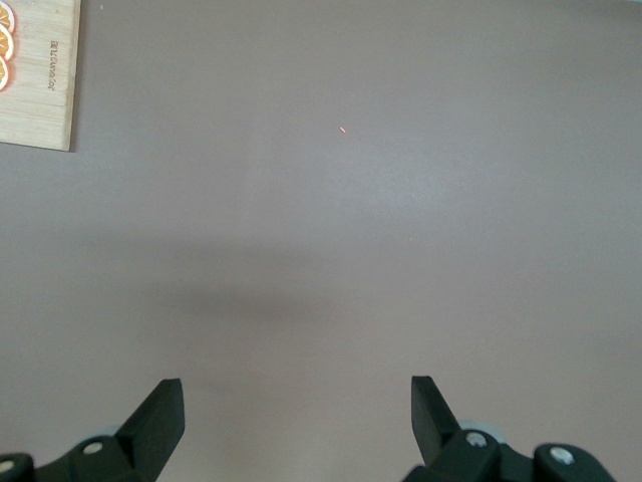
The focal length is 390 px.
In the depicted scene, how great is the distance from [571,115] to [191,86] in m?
0.571

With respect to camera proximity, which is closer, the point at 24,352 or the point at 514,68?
the point at 514,68

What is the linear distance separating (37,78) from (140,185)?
0.206 m

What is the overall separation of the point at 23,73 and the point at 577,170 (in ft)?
2.727

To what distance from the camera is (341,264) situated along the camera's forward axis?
602mm

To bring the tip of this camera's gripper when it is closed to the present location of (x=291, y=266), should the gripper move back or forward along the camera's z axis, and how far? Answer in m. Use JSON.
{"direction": "forward", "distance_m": 0.439}

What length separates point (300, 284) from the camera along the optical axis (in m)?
0.606

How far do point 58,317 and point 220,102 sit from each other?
0.426m

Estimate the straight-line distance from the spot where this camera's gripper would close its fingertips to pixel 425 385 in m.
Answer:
0.054

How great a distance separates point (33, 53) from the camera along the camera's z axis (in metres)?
0.557

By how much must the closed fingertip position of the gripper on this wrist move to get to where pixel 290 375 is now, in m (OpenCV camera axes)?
(-0.042, 0.152, 0.456)

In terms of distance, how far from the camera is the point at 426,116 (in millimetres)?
579

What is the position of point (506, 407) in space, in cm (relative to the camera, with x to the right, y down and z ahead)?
(29.4, 26.5, 62.1)

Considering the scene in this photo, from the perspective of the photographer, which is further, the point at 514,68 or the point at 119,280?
the point at 119,280

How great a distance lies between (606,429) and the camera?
24.50 inches

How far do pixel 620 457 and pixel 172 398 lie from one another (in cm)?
78.1

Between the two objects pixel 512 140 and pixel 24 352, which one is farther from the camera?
pixel 24 352

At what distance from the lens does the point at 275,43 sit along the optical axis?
57.1cm

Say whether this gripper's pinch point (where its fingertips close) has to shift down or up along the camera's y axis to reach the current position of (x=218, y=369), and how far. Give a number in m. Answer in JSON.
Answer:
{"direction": "down", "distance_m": 0.143}

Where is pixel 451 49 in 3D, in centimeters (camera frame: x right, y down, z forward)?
(18.9, -28.5, 56.9)

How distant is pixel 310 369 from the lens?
0.619 m

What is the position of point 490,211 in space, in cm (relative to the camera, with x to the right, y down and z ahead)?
(25.4, -4.8, 59.1)

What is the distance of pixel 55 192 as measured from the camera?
23.41 inches

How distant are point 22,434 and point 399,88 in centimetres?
81.8

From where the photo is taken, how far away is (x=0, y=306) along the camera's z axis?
61.4cm
